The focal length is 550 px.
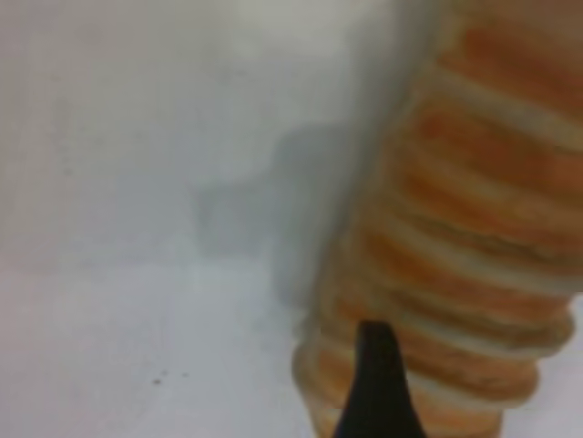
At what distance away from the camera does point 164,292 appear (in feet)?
0.55

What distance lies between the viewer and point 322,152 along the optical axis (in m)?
0.15

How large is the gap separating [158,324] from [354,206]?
7.4 centimetres

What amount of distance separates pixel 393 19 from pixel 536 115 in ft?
0.14

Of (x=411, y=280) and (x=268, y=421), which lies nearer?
(x=411, y=280)

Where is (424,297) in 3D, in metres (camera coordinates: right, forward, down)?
(0.032, 0.128, 0.017)

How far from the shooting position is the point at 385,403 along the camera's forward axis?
0.297 feet

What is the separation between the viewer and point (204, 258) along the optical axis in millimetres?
164

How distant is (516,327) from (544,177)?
37 mm

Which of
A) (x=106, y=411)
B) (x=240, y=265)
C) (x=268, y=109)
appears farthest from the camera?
(x=106, y=411)

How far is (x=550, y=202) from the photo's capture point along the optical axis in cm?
11.9

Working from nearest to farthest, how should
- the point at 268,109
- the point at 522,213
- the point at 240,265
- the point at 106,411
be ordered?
the point at 522,213, the point at 268,109, the point at 240,265, the point at 106,411

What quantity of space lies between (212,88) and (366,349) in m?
0.08

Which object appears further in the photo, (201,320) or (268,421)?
(268,421)

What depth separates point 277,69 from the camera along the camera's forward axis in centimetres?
14.1

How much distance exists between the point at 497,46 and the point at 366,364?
68 millimetres

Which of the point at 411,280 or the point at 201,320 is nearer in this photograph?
the point at 411,280

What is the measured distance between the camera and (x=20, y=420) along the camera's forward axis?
18.7 cm

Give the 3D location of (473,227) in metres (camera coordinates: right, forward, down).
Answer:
(0.041, 0.121, 0.001)

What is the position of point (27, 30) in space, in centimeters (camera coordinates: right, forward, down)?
(-6.1, 13.3, -4.6)

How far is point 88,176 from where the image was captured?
150 millimetres

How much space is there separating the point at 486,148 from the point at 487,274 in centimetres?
2.8

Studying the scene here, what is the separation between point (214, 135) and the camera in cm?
14.7
